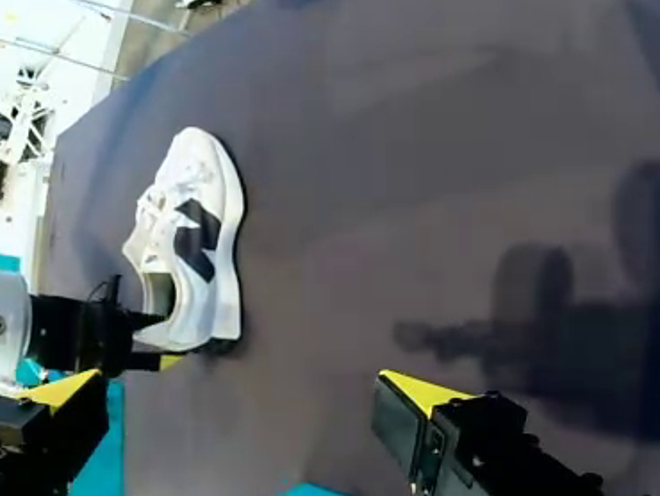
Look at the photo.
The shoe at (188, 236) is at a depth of 403 mm.
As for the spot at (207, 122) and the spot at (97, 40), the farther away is the spot at (97, 40).
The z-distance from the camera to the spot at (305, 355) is 388 mm.
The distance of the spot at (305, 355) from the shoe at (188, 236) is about 186 mm.
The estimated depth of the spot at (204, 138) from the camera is 442 mm.
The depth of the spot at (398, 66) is 359 mm.
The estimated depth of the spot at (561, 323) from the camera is 261 mm.
